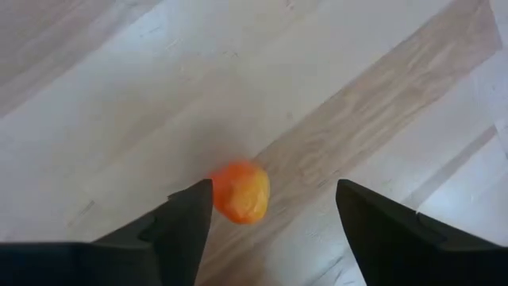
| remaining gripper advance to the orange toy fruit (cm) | 1 |
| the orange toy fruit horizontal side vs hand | left |
